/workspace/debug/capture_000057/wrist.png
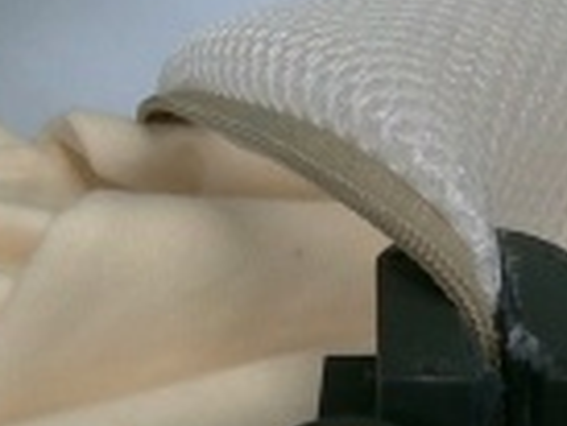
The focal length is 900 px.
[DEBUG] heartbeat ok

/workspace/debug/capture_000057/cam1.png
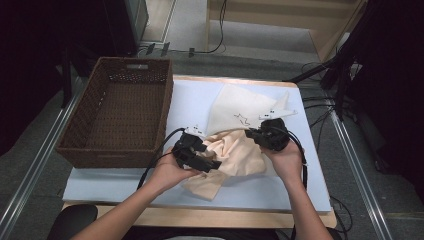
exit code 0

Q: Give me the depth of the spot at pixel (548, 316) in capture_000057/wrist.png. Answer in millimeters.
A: ~85 mm
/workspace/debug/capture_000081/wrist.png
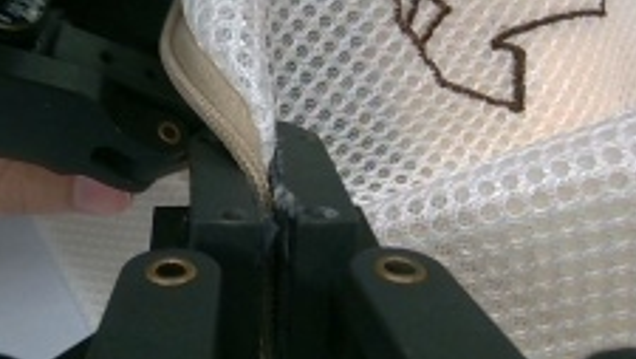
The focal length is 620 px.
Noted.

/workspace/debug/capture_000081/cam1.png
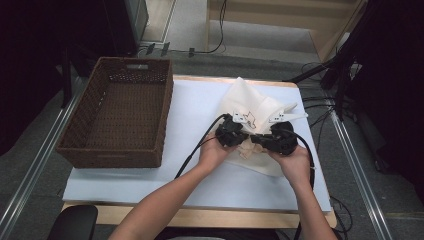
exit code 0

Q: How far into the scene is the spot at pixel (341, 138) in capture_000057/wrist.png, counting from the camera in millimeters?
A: ~111 mm
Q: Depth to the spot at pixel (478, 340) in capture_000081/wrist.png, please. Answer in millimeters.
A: ~65 mm
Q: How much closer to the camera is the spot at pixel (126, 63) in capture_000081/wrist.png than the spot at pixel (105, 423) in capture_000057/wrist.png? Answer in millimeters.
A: 56 mm
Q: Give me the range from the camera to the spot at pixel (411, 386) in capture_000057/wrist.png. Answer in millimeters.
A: ~77 mm
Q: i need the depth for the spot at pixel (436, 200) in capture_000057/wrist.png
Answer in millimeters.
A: ~96 mm
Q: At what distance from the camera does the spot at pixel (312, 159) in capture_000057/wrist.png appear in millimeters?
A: ~117 mm
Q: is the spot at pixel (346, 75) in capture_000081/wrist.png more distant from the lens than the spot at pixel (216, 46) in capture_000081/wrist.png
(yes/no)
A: yes
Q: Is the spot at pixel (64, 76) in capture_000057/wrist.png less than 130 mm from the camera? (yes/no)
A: no
